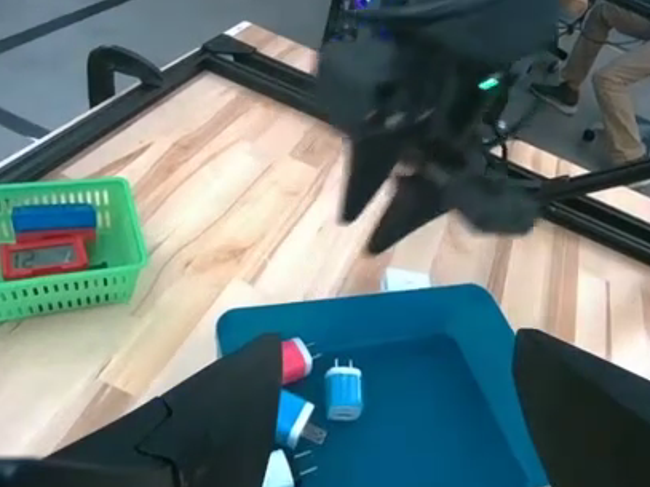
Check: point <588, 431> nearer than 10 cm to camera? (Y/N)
Y
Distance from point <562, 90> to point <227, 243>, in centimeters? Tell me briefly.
The vector from point <227, 243> to point <562, 90> has a length of 300.6 cm.
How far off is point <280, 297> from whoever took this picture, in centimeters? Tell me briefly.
The depth of point <280, 297> is 51.0 cm.
